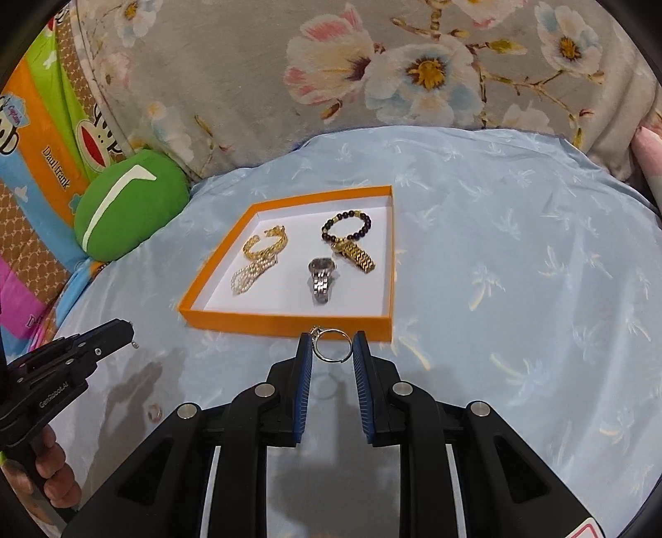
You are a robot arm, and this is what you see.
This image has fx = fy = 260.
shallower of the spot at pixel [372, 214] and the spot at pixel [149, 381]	the spot at pixel [149, 381]
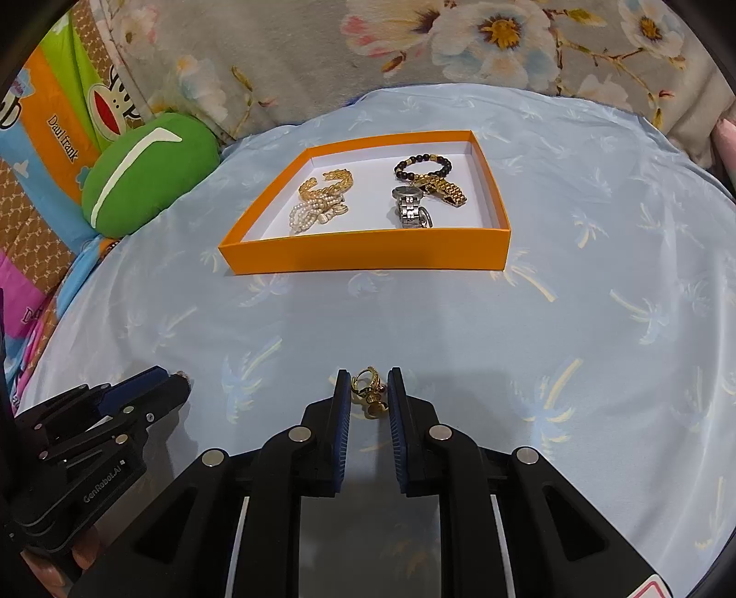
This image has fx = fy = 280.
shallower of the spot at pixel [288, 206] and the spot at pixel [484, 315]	the spot at pixel [484, 315]
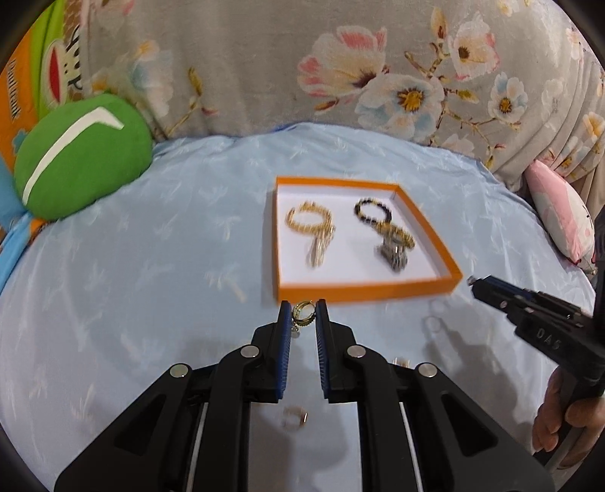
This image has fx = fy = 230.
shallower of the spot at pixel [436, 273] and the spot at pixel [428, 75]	the spot at pixel [436, 273]
